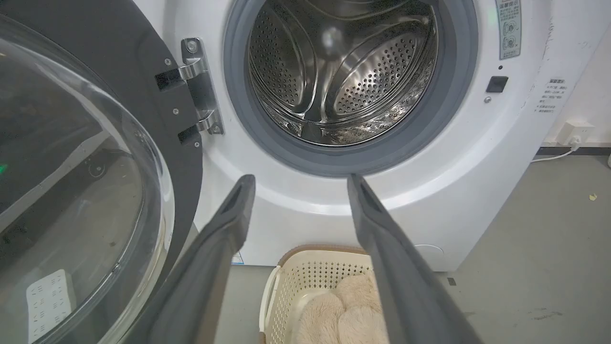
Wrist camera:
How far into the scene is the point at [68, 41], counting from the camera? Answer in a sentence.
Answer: By my estimate, the point at [68, 41] is 7.2 inches from the camera.
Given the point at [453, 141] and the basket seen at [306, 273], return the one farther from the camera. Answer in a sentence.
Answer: As for the point at [453, 141] and the basket seen at [306, 273], the farther away is the basket seen at [306, 273].
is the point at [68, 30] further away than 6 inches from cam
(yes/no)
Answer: yes
